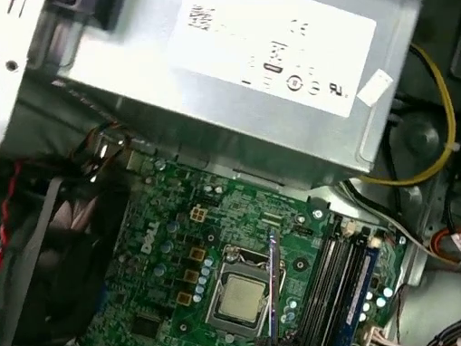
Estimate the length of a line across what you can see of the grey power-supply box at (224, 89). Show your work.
Physical span ~ 12.0 cm
Edges: (101, 89), (394, 89)
Apparent span = 394 - 101 = 293 px
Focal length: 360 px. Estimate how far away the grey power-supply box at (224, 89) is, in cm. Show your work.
Distance = focal length * physical span / apparent span = 360 * 12.0 / 293 = 14.7 cm
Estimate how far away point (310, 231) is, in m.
0.289
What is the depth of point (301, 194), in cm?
30.0
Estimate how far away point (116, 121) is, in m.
0.219
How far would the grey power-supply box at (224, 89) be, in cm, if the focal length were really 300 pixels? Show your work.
Distance = focal length * physical span / apparent span = 300 * 12.0 / 293 = 12.3 cm
